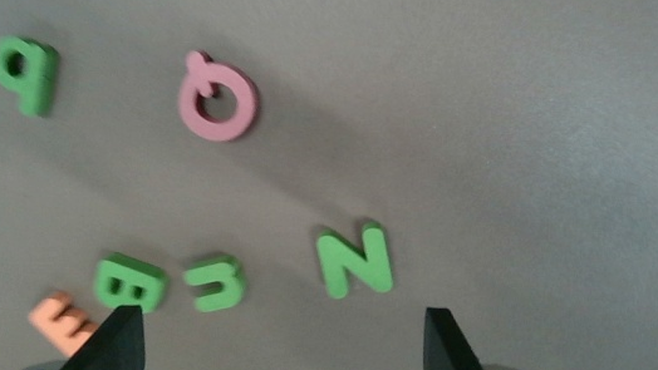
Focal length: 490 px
fingers-to-small green foam letter at column 339, row 256 vertical offset, gripper frame - 1.0 centimetres up.
the small green foam letter at column 339, row 256 horizontal offset from tool tip - 2.2 centimetres to the right.
the small green foam letter at column 339, row 256 camera range - 21.9 centimetres.
